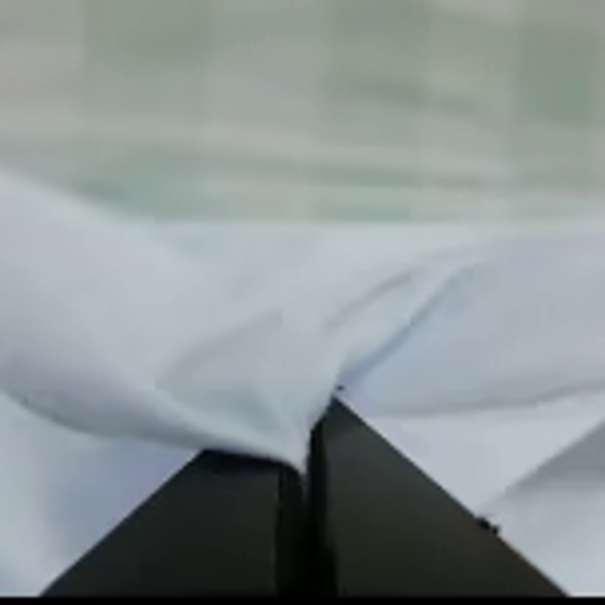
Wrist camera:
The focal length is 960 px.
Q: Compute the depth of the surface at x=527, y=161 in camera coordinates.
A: 34.9 centimeters or so.
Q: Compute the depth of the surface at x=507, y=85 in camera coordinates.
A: 34.1 centimeters or so.
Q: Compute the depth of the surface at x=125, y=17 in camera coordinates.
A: 27.8 centimeters or so.
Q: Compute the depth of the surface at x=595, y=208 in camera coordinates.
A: 36.6 centimeters or so.
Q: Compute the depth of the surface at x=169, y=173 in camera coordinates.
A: 28.9 centimeters or so.
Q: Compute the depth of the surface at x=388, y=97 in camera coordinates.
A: 32.0 centimeters or so.
